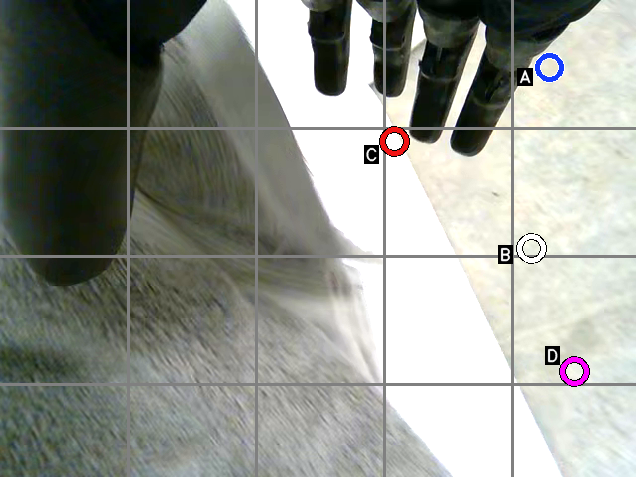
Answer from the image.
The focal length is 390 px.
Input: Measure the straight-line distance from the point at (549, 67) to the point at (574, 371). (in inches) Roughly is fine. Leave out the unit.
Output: 18
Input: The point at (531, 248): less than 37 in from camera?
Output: Yes
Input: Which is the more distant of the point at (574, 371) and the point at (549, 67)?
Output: point at (549, 67)
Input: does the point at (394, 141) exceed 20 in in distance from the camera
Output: Yes
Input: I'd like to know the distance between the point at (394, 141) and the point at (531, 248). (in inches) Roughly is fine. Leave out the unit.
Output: 12
